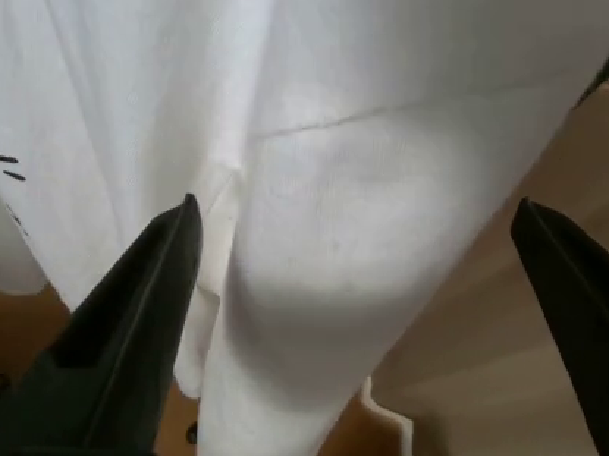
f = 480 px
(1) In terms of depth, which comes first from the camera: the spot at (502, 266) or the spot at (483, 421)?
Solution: the spot at (502, 266)
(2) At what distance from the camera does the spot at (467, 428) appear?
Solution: roughly 97.9 cm
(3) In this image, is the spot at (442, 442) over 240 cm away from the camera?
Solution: nope
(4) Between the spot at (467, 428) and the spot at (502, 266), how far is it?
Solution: roughly 45.3 cm
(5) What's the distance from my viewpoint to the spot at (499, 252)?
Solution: roughly 70.8 cm
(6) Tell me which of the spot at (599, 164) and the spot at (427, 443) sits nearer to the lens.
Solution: the spot at (599, 164)
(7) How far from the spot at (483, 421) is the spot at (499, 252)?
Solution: roughly 40.1 cm
